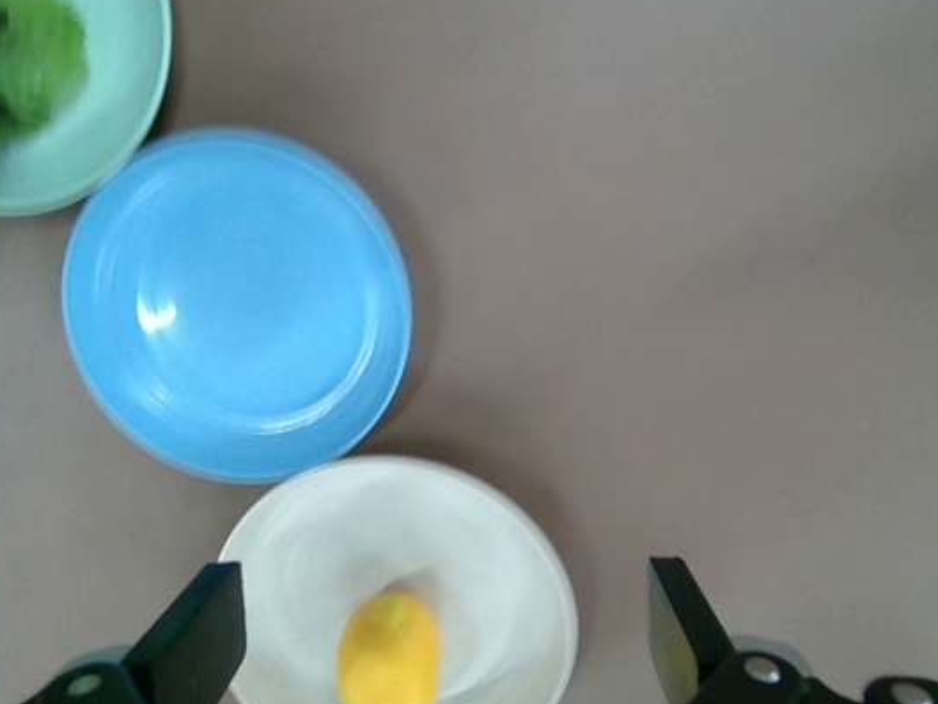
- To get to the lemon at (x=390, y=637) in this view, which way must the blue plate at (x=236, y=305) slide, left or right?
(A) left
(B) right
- B
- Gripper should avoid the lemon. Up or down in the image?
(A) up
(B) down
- A
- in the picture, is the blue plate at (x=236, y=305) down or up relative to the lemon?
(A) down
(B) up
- B
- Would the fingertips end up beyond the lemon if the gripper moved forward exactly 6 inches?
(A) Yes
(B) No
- B
